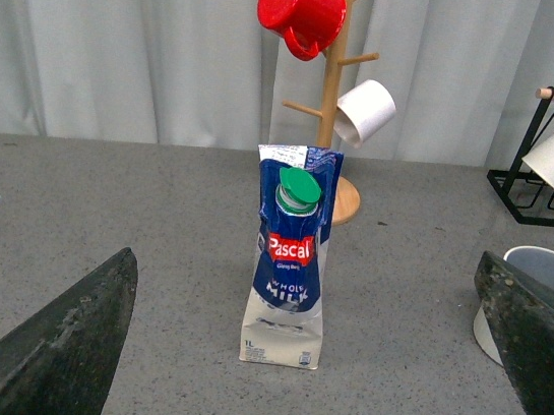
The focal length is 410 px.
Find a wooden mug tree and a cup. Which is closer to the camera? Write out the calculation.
Wooden mug tree: pixel (349, 200), depth ≈ 58.7 cm
Cup: pixel (366, 107), depth ≈ 51.4 cm
Comparison: 51.4 < 58.7
Answer: cup
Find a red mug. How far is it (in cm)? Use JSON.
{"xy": [303, 9], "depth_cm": 39.9}
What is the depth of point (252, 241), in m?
0.517
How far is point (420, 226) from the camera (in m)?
0.565
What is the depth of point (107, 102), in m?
0.683
